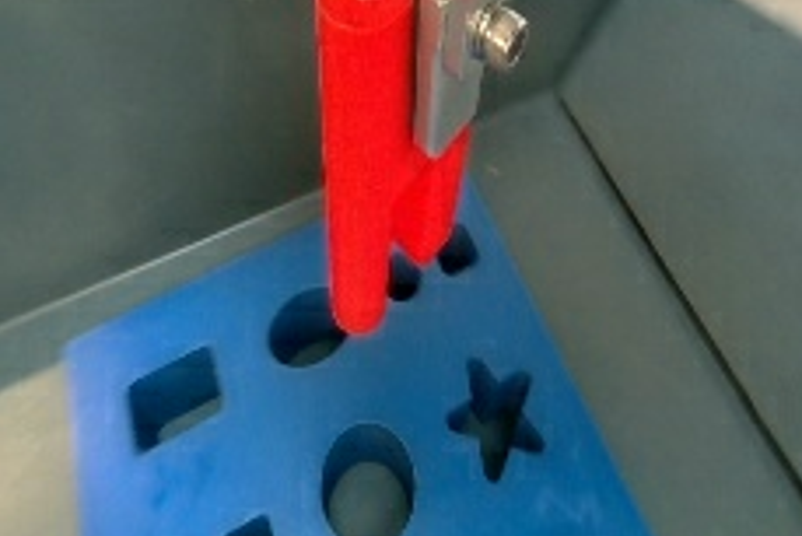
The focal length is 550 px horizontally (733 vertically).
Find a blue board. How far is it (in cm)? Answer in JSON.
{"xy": [215, 443], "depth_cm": 25.3}
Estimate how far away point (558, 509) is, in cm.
24.1
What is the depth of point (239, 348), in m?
0.274
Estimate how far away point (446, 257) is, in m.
0.327
